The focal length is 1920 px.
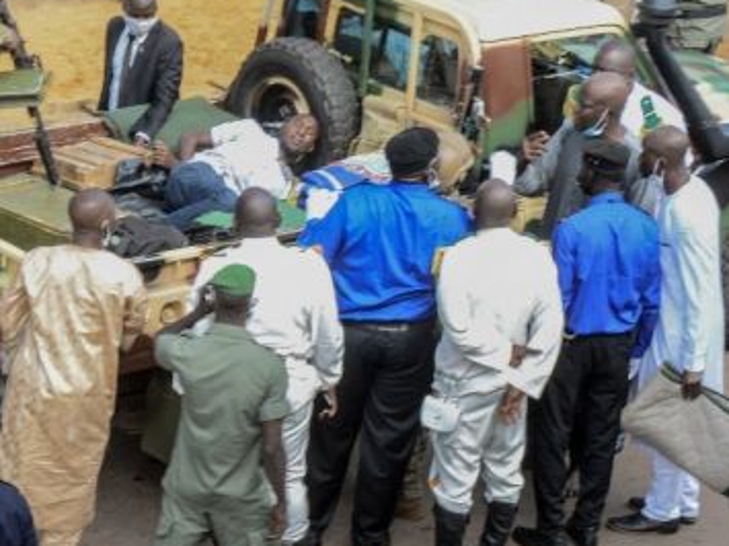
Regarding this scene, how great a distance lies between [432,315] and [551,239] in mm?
919

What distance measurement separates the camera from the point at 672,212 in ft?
25.7

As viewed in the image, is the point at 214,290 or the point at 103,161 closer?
the point at 214,290

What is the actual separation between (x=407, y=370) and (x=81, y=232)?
139 cm

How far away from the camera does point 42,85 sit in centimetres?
845

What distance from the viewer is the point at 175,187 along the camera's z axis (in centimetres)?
851

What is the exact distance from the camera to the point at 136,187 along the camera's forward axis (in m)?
8.90

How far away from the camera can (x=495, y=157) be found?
8.69m

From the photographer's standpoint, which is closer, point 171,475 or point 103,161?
point 171,475

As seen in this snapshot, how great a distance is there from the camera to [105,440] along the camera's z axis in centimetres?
726

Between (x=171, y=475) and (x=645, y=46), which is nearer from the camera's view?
(x=171, y=475)

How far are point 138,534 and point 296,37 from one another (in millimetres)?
2846

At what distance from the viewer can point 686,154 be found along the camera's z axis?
792 cm

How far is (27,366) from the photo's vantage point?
7081 millimetres

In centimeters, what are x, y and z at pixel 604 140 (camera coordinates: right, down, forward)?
(98, -54, 793)

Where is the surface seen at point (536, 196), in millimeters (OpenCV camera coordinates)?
(769, -345, 8640)

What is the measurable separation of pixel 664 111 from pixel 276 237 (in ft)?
8.32

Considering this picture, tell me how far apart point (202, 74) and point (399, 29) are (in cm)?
415

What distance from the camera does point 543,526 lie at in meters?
7.96

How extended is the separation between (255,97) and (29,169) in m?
1.17

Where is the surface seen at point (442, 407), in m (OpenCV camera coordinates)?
(0.30, 0.51, 7.33)
